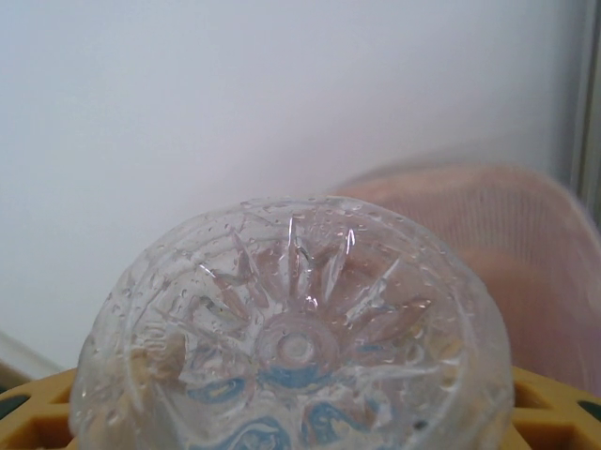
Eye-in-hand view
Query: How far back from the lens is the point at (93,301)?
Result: 60 centimetres.
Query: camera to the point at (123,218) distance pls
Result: 50 centimetres.
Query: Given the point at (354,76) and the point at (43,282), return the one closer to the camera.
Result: The point at (354,76).
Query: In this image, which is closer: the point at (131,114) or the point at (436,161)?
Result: The point at (131,114).
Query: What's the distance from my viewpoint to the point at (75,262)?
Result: 54 centimetres.
